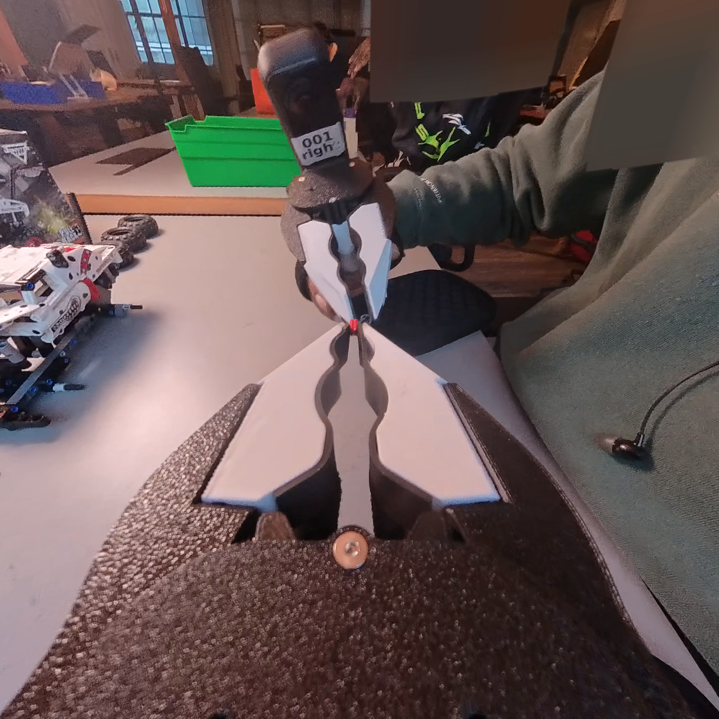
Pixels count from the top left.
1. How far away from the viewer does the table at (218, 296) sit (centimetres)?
38.6 centimetres
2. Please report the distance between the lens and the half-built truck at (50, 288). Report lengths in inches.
10.4 inches
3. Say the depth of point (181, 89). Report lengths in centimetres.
335.9 centimetres
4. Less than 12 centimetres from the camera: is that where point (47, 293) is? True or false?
false
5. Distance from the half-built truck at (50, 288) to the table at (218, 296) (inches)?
6.0 inches
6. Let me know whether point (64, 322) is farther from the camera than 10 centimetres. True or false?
true
